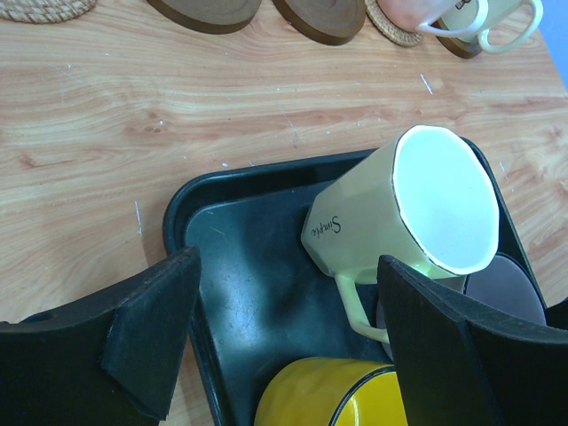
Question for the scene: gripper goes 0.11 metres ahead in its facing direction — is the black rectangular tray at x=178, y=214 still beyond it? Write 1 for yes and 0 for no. 0
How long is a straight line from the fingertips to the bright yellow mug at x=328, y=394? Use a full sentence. Measured from the fingertips, the bright yellow mug at x=328, y=394 is 0.072 metres away.
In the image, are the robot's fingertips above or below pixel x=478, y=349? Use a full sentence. In the image, the robot's fingertips are above pixel x=478, y=349.
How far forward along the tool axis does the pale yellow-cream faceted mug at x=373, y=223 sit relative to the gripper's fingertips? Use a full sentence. The remaining forward travel before the fingers are even with the pale yellow-cream faceted mug at x=373, y=223 is 0.031 metres.
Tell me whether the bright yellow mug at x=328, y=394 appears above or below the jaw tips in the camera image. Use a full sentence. The bright yellow mug at x=328, y=394 appears below the jaw tips in the camera image.
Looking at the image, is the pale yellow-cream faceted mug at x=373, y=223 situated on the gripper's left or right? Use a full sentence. To grasp the pale yellow-cream faceted mug at x=373, y=223, the jaws have to slide right.
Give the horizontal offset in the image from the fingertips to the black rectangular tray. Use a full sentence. Relative to the jaws, the side-to-side position of the black rectangular tray is 0.067 metres left.
